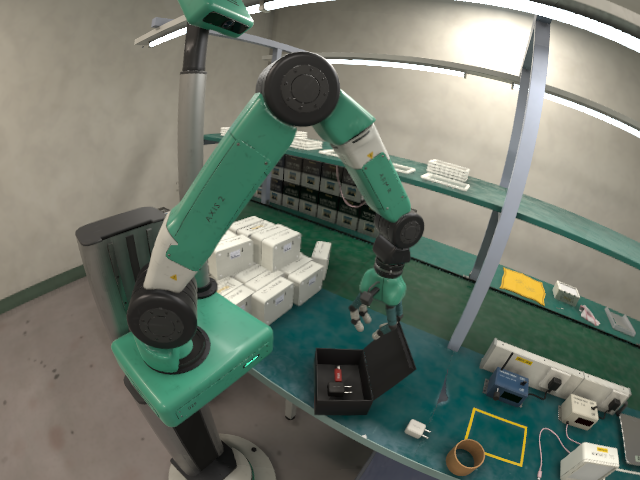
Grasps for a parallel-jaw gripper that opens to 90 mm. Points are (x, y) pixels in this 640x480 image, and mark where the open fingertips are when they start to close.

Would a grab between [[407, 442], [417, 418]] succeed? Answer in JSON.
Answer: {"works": true}

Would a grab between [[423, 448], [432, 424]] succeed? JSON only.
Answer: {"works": false, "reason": "misses"}

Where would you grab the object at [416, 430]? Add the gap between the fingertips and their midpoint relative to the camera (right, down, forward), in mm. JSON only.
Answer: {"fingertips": [[408, 418], [417, 443]], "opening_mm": 79, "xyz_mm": [228, 467, 586]}

